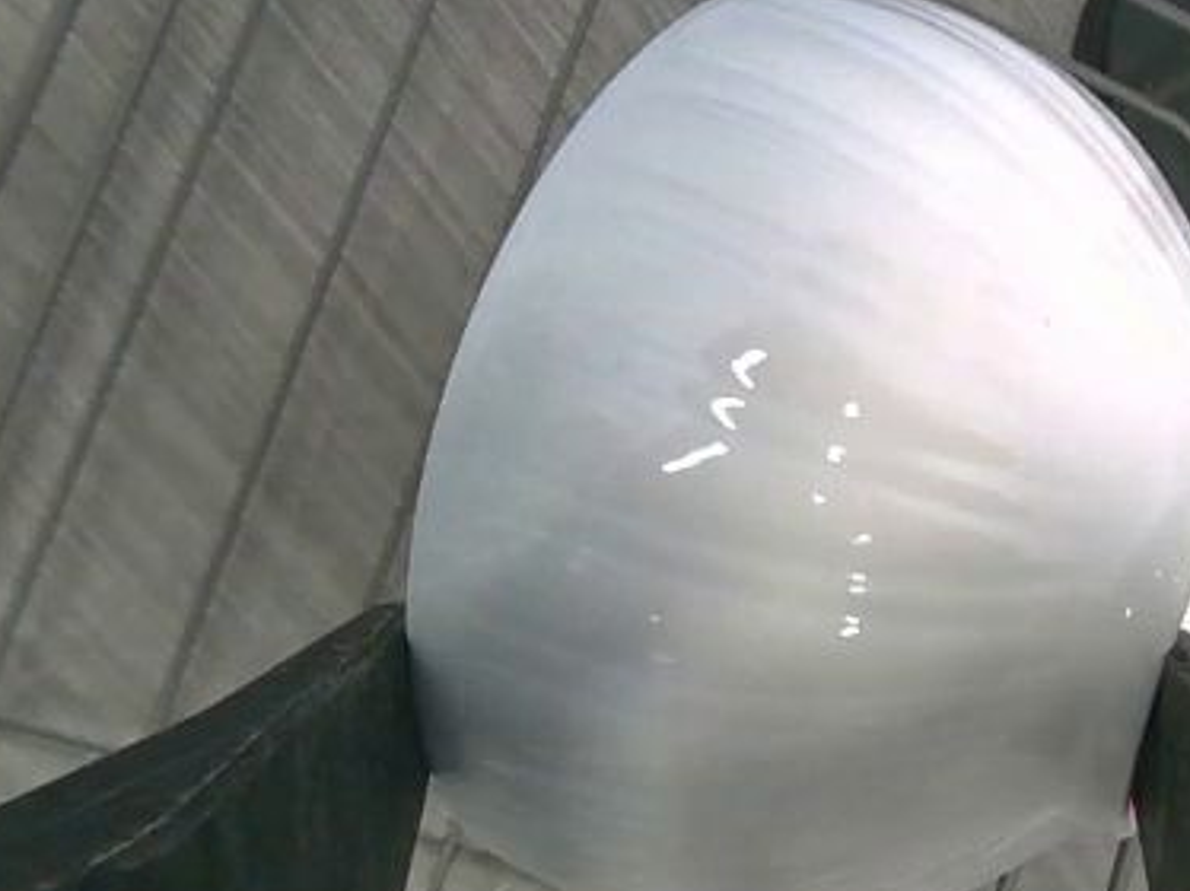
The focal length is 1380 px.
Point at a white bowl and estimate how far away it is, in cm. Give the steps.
Location: (867, 431)
Opposite edges: (476, 309), (1162, 652)
Apparent span = √((1162 - 476)² + (652 - 309)²) = 767 px
Actual span ≈ 7.1 cm
Distance = focal length · actual span / apparent span = 1380 · 7.1 / 767 = 12.8 cm
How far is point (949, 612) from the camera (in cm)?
12.3
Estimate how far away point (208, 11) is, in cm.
29.2
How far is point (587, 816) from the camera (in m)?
0.128
